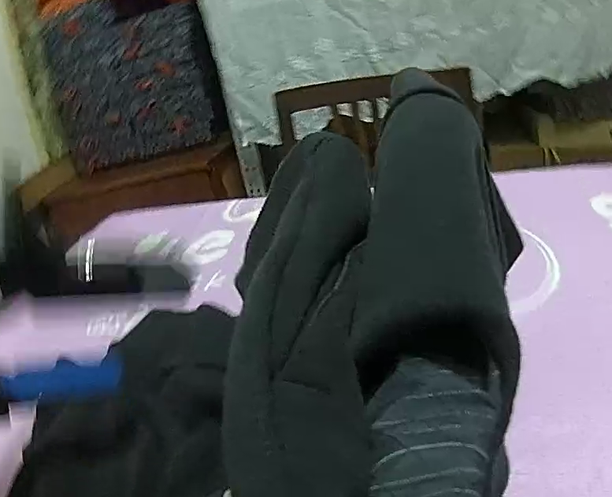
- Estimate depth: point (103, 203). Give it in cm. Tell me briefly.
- Along the camera's viewing axis, point (103, 203) is 123.7 centimetres out.
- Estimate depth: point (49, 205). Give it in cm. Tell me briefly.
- Along the camera's viewing axis, point (49, 205) is 128.9 centimetres out.
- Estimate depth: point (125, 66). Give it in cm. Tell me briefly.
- Along the camera's viewing axis, point (125, 66) is 122.3 centimetres out.
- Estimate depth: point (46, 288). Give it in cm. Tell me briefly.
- Along the camera's viewing axis, point (46, 288) is 11.1 centimetres out.
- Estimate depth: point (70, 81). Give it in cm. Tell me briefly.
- Along the camera's viewing axis, point (70, 81) is 127.4 centimetres out.
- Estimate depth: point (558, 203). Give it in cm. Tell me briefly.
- Along the camera's viewing axis, point (558, 203) is 43.2 centimetres out.
